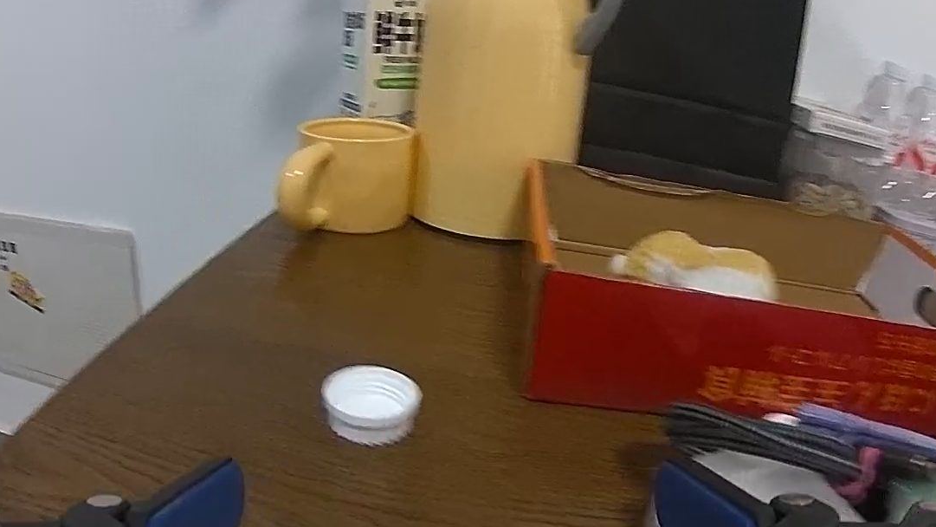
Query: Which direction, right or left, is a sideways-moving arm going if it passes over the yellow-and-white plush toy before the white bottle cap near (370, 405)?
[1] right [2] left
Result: 2
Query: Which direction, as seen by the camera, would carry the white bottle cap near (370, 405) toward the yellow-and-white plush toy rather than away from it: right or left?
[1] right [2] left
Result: 1
